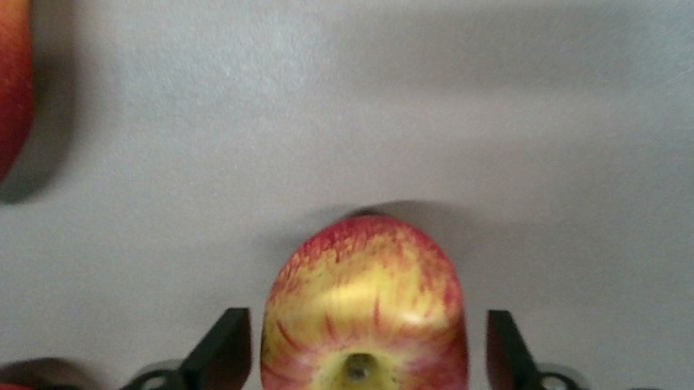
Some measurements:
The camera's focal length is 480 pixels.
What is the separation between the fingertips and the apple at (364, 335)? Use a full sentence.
The apple at (364, 335) sits 3.3 cm from the gripper's fingertips.
